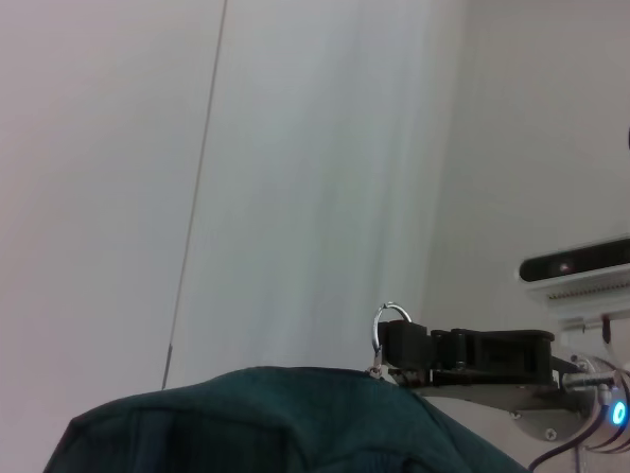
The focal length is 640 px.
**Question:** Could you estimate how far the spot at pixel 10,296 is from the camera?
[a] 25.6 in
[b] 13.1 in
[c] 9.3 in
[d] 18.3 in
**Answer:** [d]

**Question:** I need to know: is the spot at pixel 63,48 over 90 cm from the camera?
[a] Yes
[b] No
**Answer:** [b]

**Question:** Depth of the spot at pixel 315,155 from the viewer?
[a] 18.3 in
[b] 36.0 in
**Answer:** [b]

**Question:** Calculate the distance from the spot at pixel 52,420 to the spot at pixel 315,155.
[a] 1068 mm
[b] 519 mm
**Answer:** [b]

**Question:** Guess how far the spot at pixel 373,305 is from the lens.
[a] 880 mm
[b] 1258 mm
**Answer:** [b]

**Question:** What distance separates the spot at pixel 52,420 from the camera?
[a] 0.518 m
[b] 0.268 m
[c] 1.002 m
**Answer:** [a]

